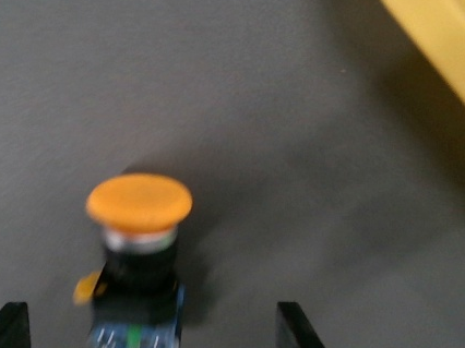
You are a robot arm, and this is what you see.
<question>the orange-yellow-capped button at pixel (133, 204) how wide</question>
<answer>Somewhere near 4 centimeters.</answer>
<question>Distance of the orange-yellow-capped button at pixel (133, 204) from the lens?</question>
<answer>Maybe 15 centimeters.</answer>
